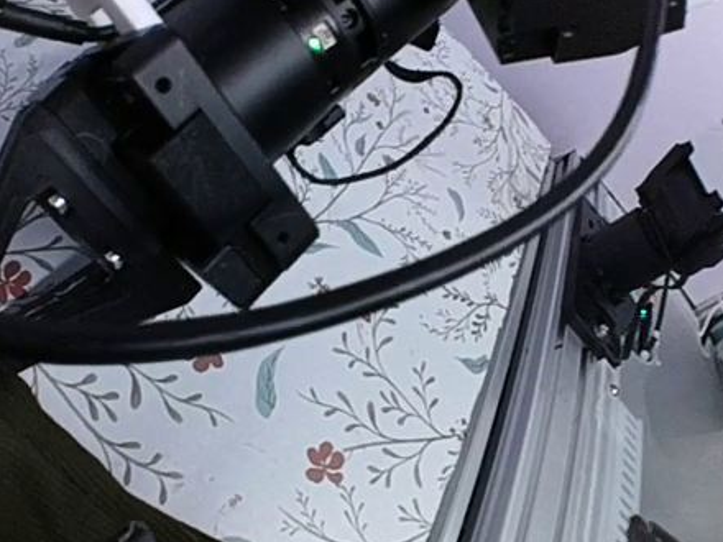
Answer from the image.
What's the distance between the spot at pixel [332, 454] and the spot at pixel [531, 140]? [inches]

16.8 in

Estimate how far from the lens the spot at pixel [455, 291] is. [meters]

0.318 m

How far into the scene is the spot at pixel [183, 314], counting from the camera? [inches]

7.8 in

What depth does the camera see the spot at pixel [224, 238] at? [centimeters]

12.0 cm

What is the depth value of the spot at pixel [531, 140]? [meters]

0.537 m

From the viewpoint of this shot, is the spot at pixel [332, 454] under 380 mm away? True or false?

true

